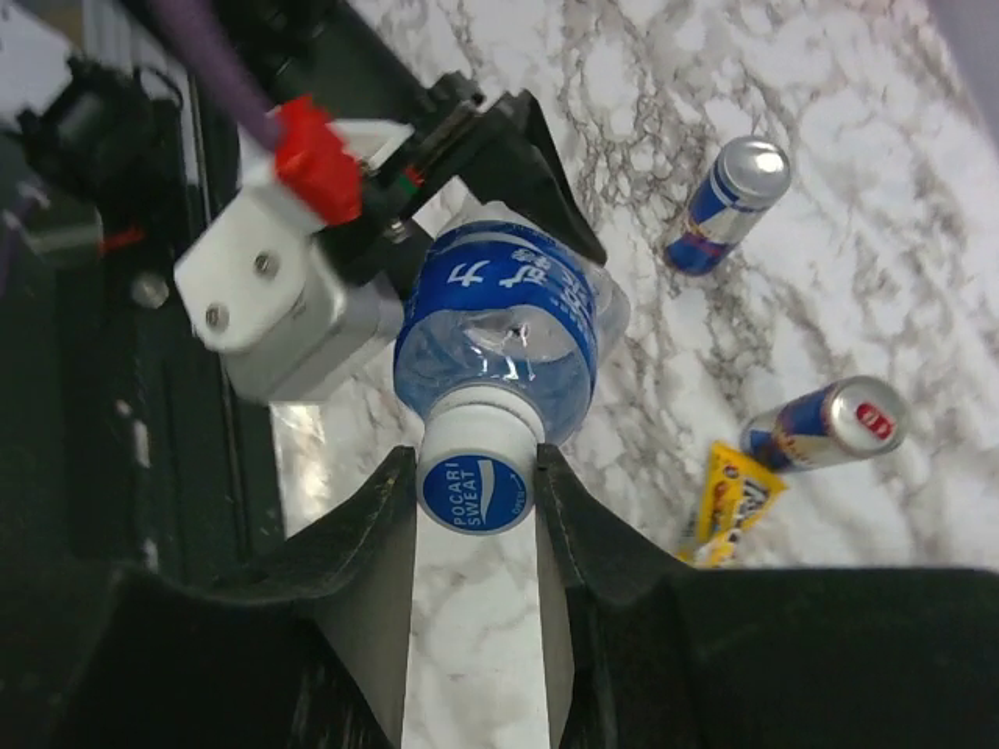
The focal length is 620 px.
In the camera image, which side of the yellow snack packet at column 740, row 490 is the gripper on: left or right? Format: JSON
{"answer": "left"}
right or left: where does the bottle at column 511, row 326 have to go to get to the yellow snack packet at column 740, row 490? Format: JSON
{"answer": "right"}
Compared with the bottle at column 511, row 326, is the yellow snack packet at column 740, row 490 closer to the camera or farther from it? Format: JSON
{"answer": "farther"}
Down or up in the picture: which way must the bottle at column 511, row 326 go to end up at the yellow snack packet at column 740, row 490? Format: JSON
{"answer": "down"}
